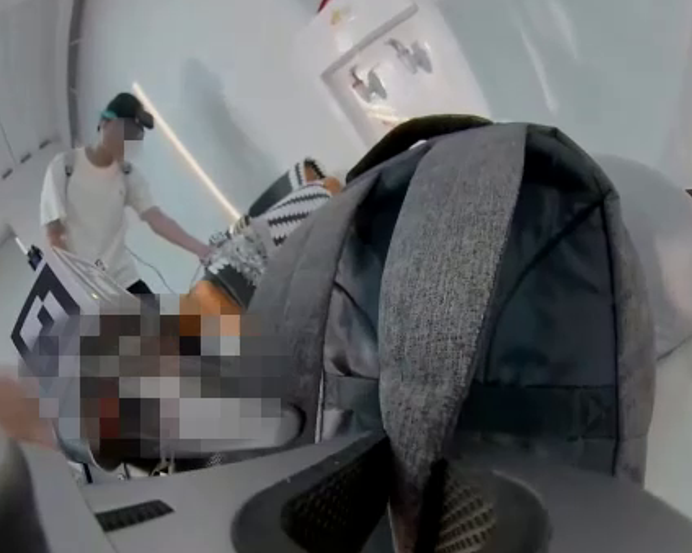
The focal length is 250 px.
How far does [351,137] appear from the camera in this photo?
53.7cm

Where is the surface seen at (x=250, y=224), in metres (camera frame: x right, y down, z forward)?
(-0.291, -0.160, 0.752)

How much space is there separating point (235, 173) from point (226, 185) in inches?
5.51

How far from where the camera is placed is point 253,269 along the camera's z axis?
2.169 feet

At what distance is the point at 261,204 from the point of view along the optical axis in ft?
4.107

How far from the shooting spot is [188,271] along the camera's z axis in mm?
2181

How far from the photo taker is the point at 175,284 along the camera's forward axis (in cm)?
218.7

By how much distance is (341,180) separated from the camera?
3.274 feet

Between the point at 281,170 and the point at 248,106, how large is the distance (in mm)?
307

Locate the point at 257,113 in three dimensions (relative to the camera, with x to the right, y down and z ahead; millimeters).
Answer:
(-386, -679, 956)

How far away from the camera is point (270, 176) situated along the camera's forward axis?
116.8 centimetres

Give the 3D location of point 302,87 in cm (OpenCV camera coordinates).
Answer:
(-17.5, -67.6, 80.1)

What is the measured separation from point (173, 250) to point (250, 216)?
1.324 m

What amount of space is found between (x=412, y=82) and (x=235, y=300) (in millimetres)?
641

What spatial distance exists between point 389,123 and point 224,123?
956 mm

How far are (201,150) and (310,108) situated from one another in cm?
78.0

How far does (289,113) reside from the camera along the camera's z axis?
89.5 centimetres

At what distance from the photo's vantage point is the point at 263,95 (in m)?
0.886

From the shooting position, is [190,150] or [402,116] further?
[190,150]
